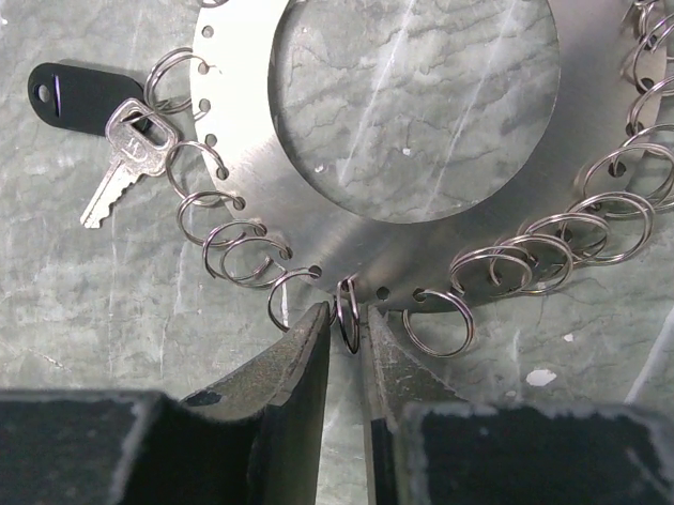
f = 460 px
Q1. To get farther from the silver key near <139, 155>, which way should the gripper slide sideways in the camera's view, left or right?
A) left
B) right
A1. B) right

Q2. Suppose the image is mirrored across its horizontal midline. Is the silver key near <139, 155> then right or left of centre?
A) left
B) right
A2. A) left

